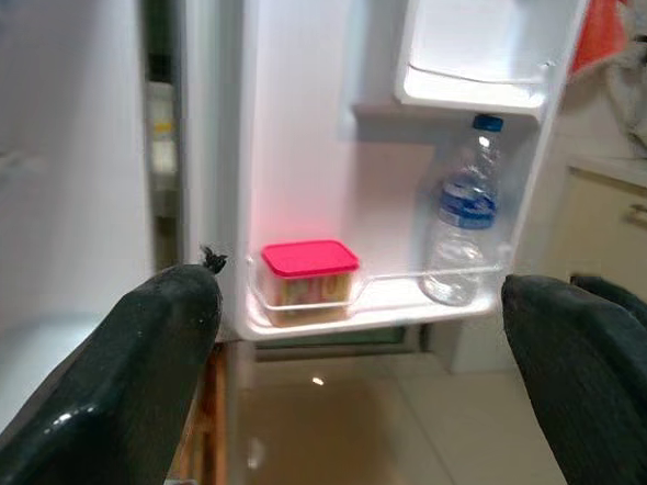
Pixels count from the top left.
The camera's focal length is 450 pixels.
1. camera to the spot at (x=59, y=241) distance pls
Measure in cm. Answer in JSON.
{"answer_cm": 38.6}
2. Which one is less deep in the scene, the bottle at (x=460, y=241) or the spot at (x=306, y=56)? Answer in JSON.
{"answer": "spot at (x=306, y=56)"}
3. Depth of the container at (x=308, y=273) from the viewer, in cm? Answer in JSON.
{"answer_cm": 40.0}
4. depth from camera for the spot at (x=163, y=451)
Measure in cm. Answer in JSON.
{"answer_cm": 7.2}
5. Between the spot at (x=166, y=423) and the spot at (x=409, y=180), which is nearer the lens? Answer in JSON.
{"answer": "spot at (x=166, y=423)"}
